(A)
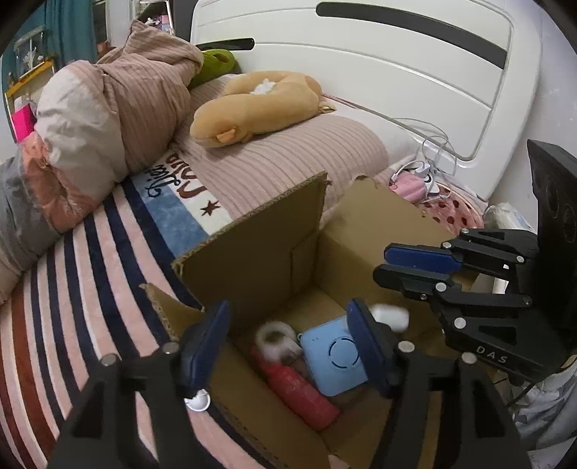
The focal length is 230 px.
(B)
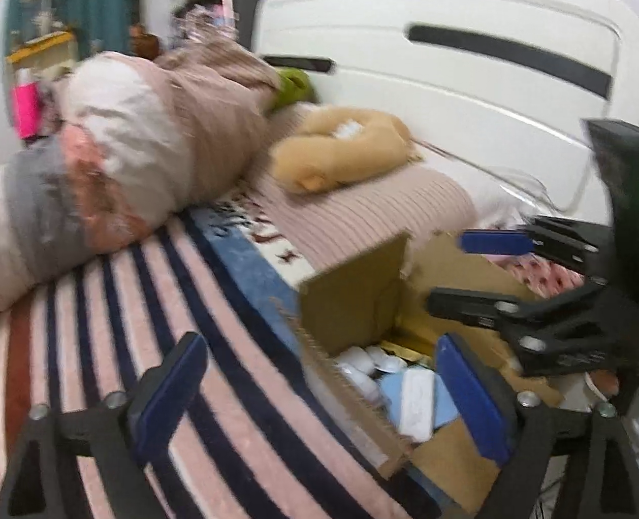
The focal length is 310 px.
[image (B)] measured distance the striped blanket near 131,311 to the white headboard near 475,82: 33 inches
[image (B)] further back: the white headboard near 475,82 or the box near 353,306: the white headboard
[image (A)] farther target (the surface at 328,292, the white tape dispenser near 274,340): the surface at 328,292
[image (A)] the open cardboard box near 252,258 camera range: 7 inches
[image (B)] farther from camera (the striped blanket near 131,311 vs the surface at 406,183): the surface at 406,183
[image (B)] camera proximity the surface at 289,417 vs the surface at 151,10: the surface at 289,417
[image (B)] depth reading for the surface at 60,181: 16 inches
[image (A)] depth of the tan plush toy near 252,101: 15 inches
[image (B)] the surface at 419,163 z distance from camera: 24 inches
